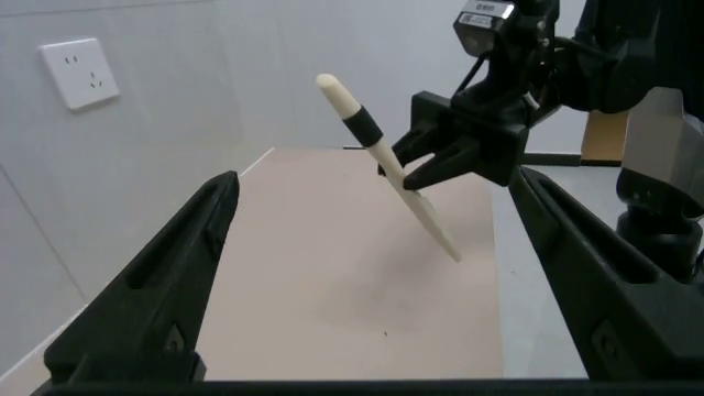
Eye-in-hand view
Q: Say how far the point at (43, 327) is from the point at (167, 31). (in mm) Digits only.
A: 486
Q: Say how far the point at (59, 208) is from the point at (460, 317). (in mm) Digits only.
A: 540
Q: Say how far the point at (428, 330) is from the point at (546, 233). (in mm) Digits only.
A: 364
Q: Which is the closer of the two, the point at (43, 327) or the point at (546, 233)?
A: point at (546, 233)
Q: Estimate the camera's range to the point at (428, 330). (in mm) Digits only.
A: 439
Q: Under 300 millimeters from the camera, the point at (167, 31)? (Y/N)
A: N
